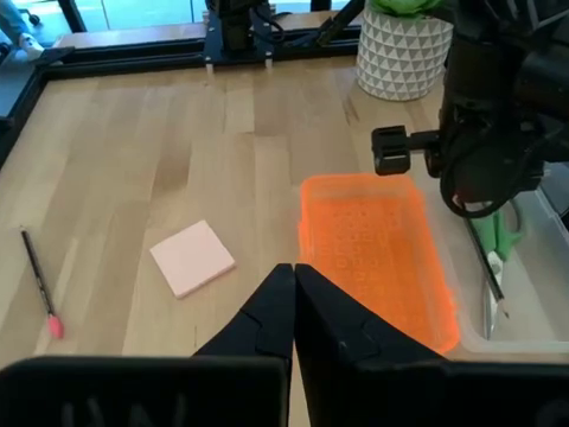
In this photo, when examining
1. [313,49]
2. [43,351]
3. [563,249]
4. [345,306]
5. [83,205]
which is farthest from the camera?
[313,49]

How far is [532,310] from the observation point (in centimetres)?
39.8

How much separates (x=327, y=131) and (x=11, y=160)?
0.484 m

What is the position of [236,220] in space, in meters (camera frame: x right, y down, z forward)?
(-0.061, 0.008, 0.480)

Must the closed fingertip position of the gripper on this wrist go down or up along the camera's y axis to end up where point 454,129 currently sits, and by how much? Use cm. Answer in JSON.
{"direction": "up", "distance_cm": 9.3}

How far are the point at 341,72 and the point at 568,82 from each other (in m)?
0.456

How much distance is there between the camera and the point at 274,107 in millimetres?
619

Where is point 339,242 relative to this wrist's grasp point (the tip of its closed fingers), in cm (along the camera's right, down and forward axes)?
(6.1, 1.4, 34.3)

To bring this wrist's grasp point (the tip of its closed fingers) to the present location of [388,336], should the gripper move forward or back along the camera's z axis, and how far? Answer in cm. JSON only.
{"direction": "back", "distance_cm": 4.4}

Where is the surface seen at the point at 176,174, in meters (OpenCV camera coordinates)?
(-0.153, -0.054, 0.530)

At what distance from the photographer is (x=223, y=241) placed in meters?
0.460

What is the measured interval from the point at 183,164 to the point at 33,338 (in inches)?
11.19

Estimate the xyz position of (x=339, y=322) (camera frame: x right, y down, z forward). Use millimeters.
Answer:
(10, 20, 71)

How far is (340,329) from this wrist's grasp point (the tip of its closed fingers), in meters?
0.042

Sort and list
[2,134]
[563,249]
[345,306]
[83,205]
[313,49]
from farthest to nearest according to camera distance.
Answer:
[313,49], [2,134], [83,205], [563,249], [345,306]

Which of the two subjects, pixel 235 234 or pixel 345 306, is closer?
pixel 345 306

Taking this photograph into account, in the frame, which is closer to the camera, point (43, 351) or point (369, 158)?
point (43, 351)

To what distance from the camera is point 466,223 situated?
465 mm

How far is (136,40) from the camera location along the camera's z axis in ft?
2.404

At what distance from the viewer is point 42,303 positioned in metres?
0.411

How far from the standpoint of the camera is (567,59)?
0.840ft

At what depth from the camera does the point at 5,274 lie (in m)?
0.434

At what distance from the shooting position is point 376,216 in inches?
18.73

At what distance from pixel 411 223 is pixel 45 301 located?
0.429 meters

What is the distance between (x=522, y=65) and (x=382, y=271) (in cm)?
23.3

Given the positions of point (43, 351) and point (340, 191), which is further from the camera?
point (340, 191)

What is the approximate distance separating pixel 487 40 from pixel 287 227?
0.273m
